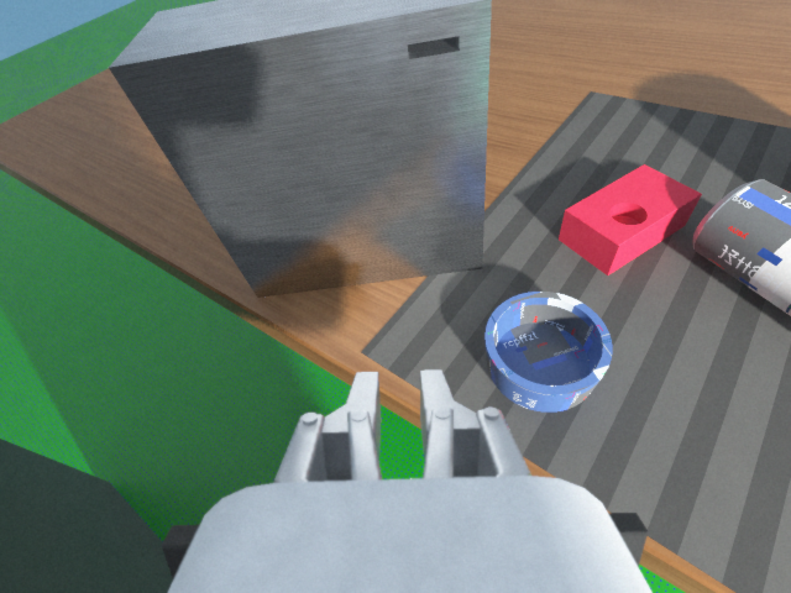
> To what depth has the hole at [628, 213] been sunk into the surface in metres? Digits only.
0.012
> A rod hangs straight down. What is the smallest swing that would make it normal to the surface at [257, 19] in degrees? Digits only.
0
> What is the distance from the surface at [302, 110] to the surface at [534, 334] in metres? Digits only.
0.184
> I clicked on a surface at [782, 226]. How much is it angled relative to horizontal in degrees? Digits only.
31
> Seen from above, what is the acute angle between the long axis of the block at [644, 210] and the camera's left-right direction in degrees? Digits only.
31
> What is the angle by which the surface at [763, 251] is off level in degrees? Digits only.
64
